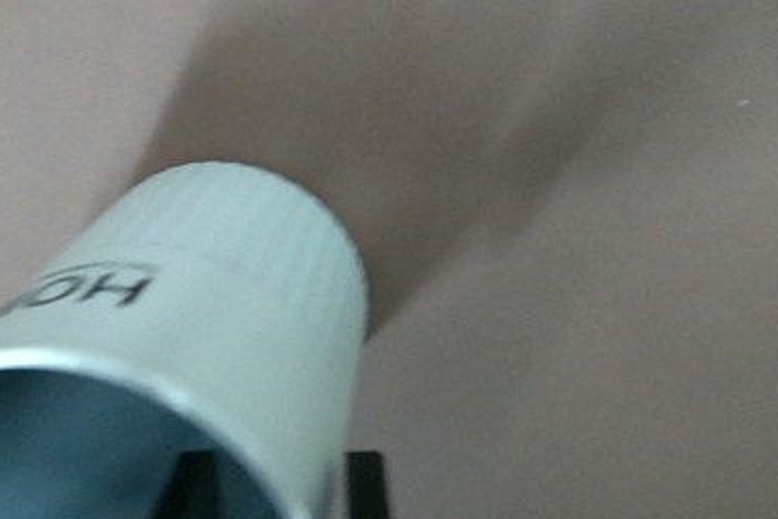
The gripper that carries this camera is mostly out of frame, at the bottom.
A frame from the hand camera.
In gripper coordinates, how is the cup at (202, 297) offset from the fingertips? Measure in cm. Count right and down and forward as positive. (-1.3, -4.3, -1.2)
